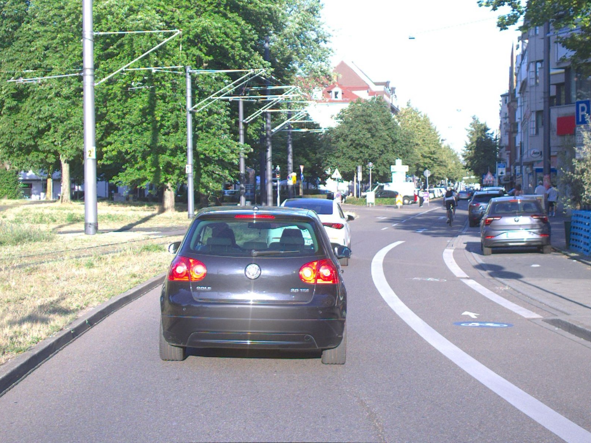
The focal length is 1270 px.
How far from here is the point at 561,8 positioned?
86.6 ft

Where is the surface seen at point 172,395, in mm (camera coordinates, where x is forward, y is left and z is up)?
(10097, 985, -1384)

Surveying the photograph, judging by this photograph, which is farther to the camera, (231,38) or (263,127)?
(263,127)

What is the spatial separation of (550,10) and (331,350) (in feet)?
65.6

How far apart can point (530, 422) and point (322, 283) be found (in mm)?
2477

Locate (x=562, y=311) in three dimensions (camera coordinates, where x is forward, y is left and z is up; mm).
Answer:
(18458, -3877, -1290)

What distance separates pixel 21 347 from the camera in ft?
38.8

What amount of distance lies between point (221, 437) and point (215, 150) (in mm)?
53443

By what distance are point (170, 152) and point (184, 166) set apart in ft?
9.43

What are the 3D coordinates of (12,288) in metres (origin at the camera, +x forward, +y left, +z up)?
(19.55, 4.39, -1.04)

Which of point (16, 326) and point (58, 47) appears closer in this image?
point (16, 326)

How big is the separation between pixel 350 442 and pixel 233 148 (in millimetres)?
52733

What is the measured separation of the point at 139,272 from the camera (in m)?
23.8

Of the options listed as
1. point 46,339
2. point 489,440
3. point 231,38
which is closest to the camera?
point 489,440

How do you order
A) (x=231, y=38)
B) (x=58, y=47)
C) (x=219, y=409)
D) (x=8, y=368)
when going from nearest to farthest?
(x=219, y=409) → (x=8, y=368) → (x=231, y=38) → (x=58, y=47)

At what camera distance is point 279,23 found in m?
63.2

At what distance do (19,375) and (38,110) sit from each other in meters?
63.4

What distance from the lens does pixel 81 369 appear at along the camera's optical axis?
37.2ft

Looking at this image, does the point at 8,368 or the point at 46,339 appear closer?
the point at 8,368

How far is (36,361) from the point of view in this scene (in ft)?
36.2

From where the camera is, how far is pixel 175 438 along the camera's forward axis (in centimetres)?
831

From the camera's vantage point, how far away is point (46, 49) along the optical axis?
208ft

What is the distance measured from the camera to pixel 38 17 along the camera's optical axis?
69978mm
